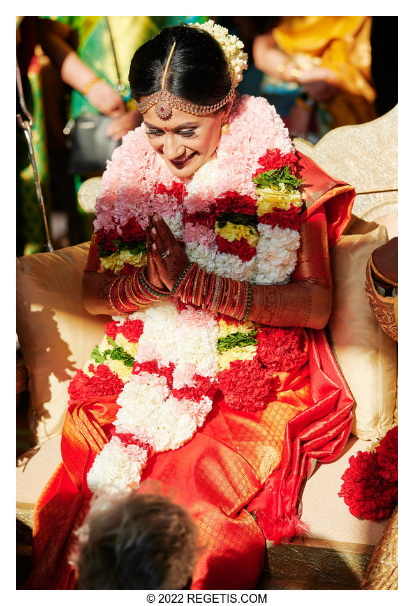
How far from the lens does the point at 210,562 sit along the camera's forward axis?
141 cm

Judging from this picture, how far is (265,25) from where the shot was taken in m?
3.05

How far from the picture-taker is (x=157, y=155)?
184cm

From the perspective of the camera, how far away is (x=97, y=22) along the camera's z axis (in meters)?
2.62

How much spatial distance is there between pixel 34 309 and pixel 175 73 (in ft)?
3.51

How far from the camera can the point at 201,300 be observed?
62.7 inches

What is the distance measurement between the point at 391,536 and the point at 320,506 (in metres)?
0.28

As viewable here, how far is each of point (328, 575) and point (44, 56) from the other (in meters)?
3.11

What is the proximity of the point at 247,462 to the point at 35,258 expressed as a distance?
3.98 ft

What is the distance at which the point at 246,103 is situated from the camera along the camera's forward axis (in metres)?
1.82

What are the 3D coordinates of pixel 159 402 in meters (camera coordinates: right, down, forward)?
(-0.16, 0.33, 1.63)

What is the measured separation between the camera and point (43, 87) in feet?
10.5

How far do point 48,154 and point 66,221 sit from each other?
46 centimetres

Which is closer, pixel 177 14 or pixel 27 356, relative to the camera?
pixel 177 14

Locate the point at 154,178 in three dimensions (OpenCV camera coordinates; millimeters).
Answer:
(-193, -460, 1827)

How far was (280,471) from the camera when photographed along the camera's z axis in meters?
1.65

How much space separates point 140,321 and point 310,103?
8.35 ft

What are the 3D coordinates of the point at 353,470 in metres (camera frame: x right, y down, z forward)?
(0.49, 0.56, 1.65)

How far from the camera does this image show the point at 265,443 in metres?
1.70

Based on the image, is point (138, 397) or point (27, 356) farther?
point (27, 356)

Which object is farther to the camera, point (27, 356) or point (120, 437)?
point (27, 356)
